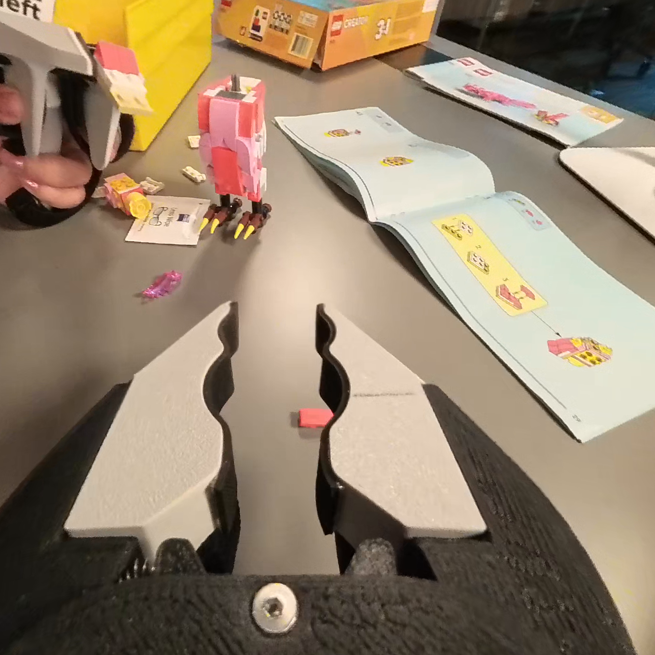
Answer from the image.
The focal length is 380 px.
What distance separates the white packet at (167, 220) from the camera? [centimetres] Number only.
27.1
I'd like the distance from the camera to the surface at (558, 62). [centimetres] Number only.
321.2
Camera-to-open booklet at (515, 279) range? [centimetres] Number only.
27.7
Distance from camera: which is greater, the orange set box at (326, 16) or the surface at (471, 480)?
orange set box at (326, 16)
